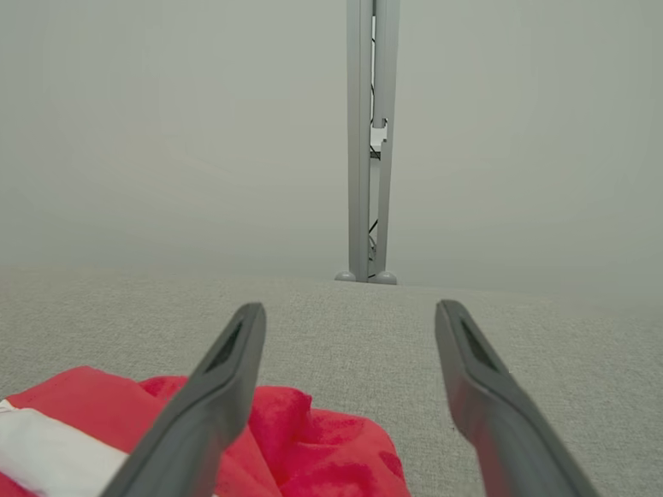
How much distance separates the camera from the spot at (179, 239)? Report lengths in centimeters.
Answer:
Around 77.3 centimetres.
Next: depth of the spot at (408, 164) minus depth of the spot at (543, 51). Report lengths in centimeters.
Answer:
Around 10.3 centimetres.
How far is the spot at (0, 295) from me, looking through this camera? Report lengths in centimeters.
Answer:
Around 42.5 centimetres.
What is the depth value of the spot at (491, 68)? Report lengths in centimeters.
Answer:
Around 58.1 centimetres.
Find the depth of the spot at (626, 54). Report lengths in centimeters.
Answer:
Around 53.6 centimetres.
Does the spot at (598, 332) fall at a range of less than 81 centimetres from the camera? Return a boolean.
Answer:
True
